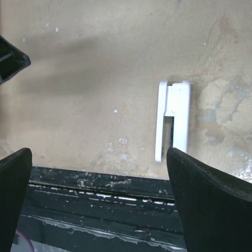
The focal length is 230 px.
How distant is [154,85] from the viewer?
0.317 metres

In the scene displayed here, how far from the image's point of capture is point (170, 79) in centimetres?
30.9

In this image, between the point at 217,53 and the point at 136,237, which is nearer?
the point at 217,53

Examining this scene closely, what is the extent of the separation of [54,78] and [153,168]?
0.697 feet

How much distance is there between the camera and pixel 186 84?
0.277 m

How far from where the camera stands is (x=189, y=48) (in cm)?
29.8

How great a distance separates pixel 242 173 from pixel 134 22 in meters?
0.240

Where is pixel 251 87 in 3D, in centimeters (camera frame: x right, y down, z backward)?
(14.5, -4.4, -28.0)

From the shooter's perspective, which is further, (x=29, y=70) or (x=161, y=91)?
(x=29, y=70)

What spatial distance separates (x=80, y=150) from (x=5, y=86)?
196mm

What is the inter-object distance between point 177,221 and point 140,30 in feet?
0.872

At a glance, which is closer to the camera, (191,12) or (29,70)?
(191,12)

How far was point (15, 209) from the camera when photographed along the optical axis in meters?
0.114

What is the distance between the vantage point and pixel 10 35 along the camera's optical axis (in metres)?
0.392

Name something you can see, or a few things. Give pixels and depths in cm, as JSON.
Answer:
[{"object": "small white plastic clip", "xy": [173, 118], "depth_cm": 29.0}]

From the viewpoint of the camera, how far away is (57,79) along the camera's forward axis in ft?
1.208

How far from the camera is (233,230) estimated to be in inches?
3.14

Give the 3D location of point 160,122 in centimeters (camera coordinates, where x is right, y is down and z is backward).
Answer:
(4.2, -0.4, -29.0)
